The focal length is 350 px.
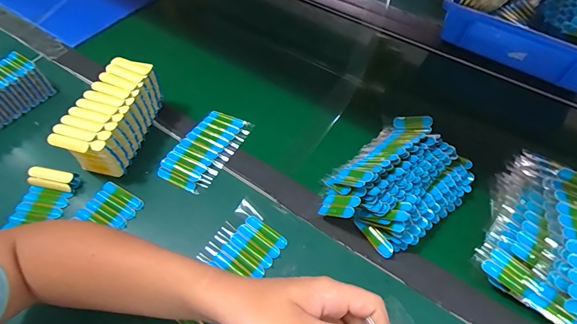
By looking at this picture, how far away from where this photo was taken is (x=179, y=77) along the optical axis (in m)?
0.924

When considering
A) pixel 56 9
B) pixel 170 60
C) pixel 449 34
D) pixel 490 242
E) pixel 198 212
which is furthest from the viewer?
pixel 170 60

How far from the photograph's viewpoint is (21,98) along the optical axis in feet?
1.807

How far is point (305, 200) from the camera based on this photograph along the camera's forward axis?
0.476 metres

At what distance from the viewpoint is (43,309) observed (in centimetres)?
40.4

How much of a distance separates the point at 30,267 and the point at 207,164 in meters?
0.242

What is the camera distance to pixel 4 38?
681 mm

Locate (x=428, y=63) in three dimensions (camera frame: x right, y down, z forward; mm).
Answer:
(311, -218, 774)

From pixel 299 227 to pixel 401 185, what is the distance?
5.56 inches

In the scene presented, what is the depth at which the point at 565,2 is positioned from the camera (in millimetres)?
616

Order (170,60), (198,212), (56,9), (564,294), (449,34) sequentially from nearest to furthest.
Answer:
(564,294), (198,212), (449,34), (56,9), (170,60)

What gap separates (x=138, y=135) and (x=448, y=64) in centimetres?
64.1

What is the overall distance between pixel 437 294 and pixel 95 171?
48.3cm

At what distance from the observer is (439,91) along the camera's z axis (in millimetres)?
778

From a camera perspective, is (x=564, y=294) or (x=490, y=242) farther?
(x=490, y=242)

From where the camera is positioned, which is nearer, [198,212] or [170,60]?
[198,212]

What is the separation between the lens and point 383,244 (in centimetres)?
43.4

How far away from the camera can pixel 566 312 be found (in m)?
0.362

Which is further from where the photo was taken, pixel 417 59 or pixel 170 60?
pixel 170 60

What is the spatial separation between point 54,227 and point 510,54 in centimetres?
72.9

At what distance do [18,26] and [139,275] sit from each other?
2.262 feet

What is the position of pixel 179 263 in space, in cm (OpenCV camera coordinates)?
(-9.2, 8.5, 29.4)

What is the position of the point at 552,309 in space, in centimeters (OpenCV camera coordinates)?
(27.7, 15.5, 36.6)
